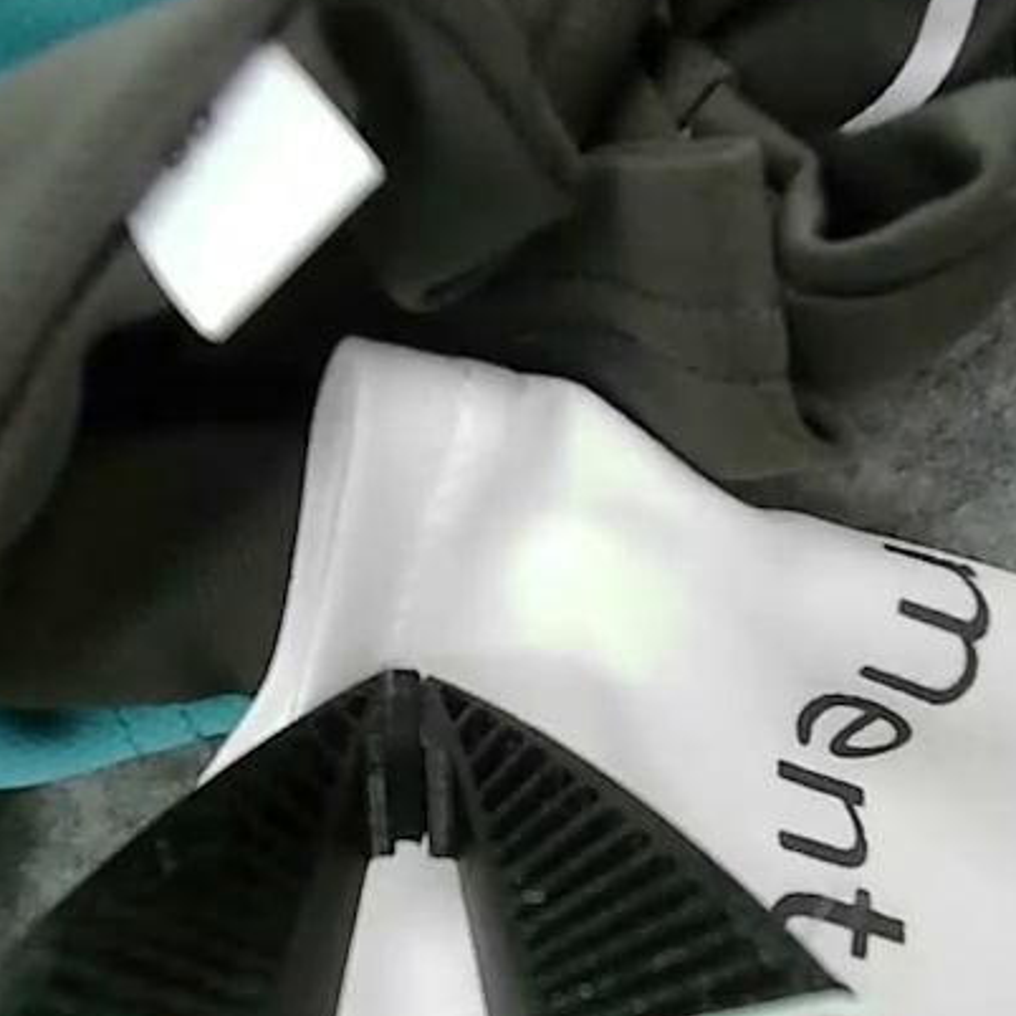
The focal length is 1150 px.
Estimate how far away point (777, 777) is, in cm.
14.1
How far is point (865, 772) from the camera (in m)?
0.143
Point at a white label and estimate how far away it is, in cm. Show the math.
Pixel: (279, 168)
Edge pixels: (158, 278), (333, 103)
Size in pixels = √((333 − 158)² + (278 − 103)²) = 247 px
Actual size ≈ 1.6 cm
Distance = focal length × actual size / size in pixels = 1150 × 1.6 / 247 = 7.4 cm
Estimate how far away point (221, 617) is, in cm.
11.8
